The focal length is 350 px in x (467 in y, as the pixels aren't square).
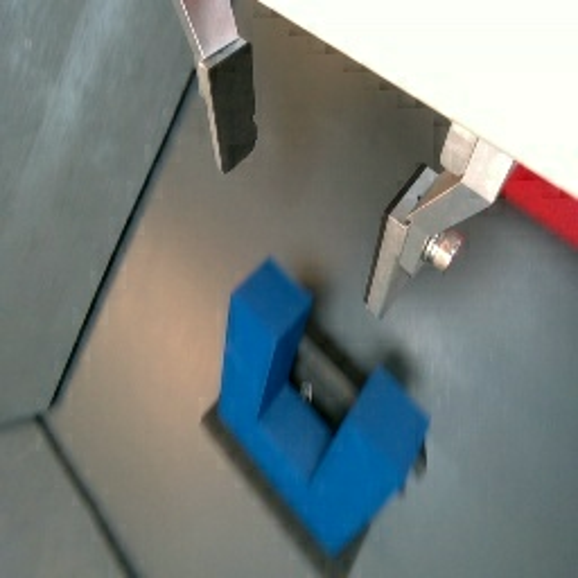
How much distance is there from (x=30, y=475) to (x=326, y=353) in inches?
11.73

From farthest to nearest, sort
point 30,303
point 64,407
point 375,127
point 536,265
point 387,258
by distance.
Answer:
point 64,407 > point 30,303 > point 375,127 > point 536,265 > point 387,258

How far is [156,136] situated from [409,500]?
28.4cm

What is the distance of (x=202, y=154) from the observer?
0.292 m

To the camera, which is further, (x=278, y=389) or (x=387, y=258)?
(x=278, y=389)

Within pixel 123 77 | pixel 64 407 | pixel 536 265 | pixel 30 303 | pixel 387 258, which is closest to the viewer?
pixel 387 258

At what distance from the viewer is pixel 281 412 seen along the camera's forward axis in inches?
8.57

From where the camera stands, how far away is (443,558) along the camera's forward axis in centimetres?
22.1

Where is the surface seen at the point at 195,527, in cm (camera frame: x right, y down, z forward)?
(-7.1, 14.6, 28.6)

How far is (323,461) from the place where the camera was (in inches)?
6.95

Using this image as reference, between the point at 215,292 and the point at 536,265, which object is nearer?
the point at 536,265

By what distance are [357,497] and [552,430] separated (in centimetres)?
12.6

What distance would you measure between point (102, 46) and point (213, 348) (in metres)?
0.195

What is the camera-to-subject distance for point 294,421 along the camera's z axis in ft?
0.712

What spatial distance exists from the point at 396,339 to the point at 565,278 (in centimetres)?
9.9

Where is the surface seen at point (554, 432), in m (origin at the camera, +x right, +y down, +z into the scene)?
(0.157, 0.063, 0.202)

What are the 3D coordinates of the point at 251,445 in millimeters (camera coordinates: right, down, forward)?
(-20, 77, 229)

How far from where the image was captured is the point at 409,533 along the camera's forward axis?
22.9 cm

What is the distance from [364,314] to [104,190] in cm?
22.8

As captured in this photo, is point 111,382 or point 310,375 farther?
point 111,382

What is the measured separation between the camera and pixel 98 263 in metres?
0.313

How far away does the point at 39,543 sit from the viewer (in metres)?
0.301

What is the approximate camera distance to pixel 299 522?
0.222 m
